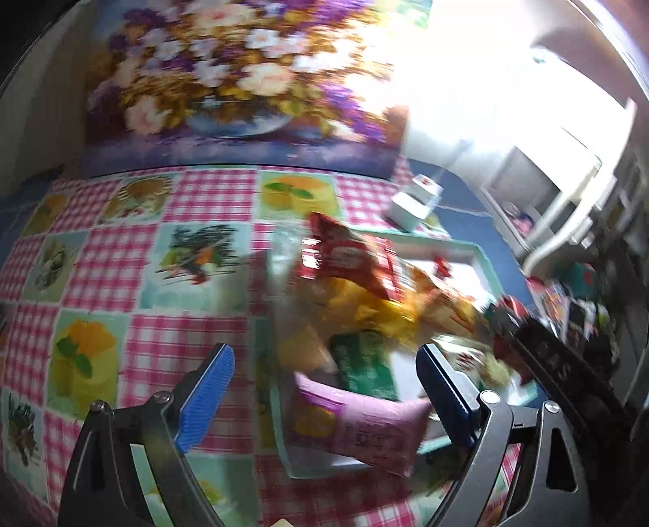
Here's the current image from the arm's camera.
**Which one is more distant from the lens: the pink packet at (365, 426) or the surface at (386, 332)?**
The surface at (386, 332)

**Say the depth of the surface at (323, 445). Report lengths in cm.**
Approximately 13.6 cm

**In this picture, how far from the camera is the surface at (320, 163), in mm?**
Approximately 382 mm

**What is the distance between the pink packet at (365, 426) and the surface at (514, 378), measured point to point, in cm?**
Approximately 24.5 cm

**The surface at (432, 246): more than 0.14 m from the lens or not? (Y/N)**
Y

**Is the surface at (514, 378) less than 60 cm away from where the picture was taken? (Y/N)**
Y

